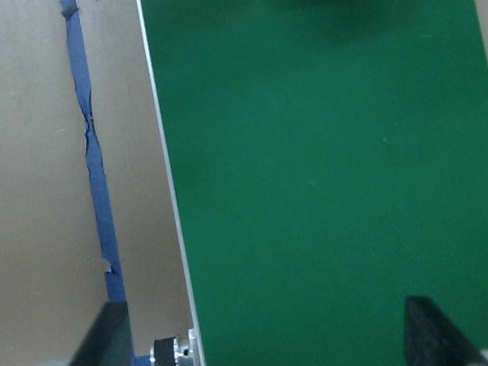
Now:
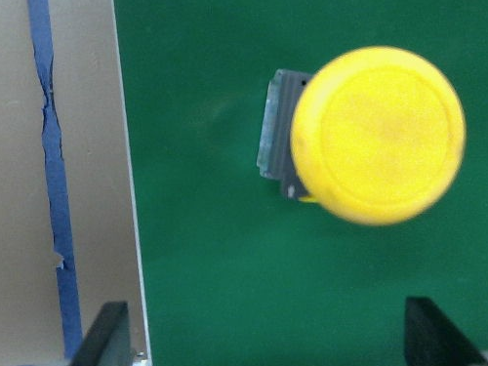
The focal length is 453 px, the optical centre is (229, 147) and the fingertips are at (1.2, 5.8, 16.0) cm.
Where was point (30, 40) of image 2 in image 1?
[71, 77]
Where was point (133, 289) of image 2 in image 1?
[174, 287]
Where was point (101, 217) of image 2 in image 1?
[141, 223]
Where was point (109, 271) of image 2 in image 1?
[152, 272]
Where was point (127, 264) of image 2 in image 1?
[168, 265]
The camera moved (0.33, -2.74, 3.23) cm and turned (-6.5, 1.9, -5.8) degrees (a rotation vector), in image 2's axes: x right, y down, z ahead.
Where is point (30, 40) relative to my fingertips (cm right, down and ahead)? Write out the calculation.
Same point in image 1: (71, 77)
Lens distortion: small
With the camera's turn undone = (71, 77) rotated by (6.5, -1.9, 5.8) degrees = (60, 5)
Shift in y = 5 - 40 = -35 px
Pixels from centre = 5 - 147 = -142 px
Depth = (focal length * move down - pixels from centre * move ahead) / shift = (453 * (-2.74) - (-142) * 3.23) / (-35) = (-1241.22 - (-458.66)) / (-35) = -782.56 / (-35) = 22.4 cm
Right of the camera = (x - centre x) * depth / focal length = (30 - 229) * 22.4 / 453 = -9.8 cm
Down from the camera = (y - centre y) * depth / focal length = (40 - 147) * 22.4 / 453 = -5.3 cm
Offset = (right, down, depth) - fingertips = (-9.8, -5.3, 22.4) - (1.2, 5.8, 16.0) = (-11.0, -11.1, 6.4) cm
Is that point where the fingertips would close? no
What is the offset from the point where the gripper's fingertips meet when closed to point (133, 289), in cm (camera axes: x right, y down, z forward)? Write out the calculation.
Same point in image 1: (174, 287)
Lens distortion: small
With the camera's turn undone = (174, 287) rotated by (6.5, -1.9, 5.8) degrees = (149, 226)
Shift in y = 226 - 289 = -63 px
Pixels from centre = 226 - 147 = 79 px
Depth = (focal length * move down - pixels from centre * move ahead) / shift = (453 * (-2.74) - 79 * 3.23) / (-63) = (-1241.22 - 255.17) / (-63) = -1496.39 / (-63) = 23.8 cm
Right of the camera = (x - centre x) * depth / focal length = (133 - 229) * 23.8 / 453 = -5.0 cm
Down from the camera = (y - centre y) * depth / focal length = (289 - 147) * 23.8 / 453 = 7.5 cm
Offset = (right, down, depth) - fingertips = (-5.0, 7.5, 23.8) - (1.2, 5.8, 16.0) = (-6.2, 1.7, 7.8) cm
Is that point where the fingertips would close? no
